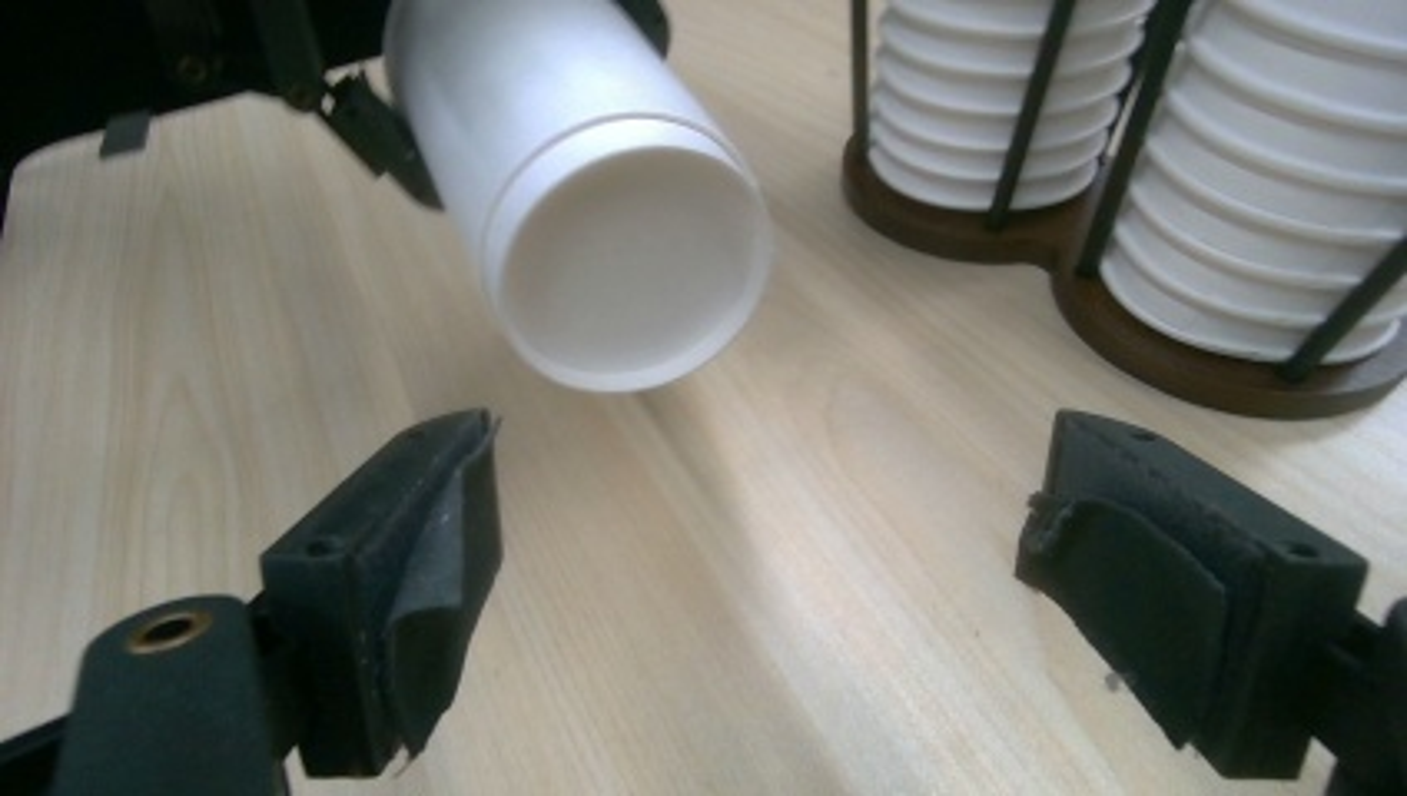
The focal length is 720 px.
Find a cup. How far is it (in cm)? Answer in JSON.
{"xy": [582, 184], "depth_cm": 13.5}
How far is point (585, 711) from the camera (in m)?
0.164
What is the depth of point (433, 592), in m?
0.065
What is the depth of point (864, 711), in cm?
16.1
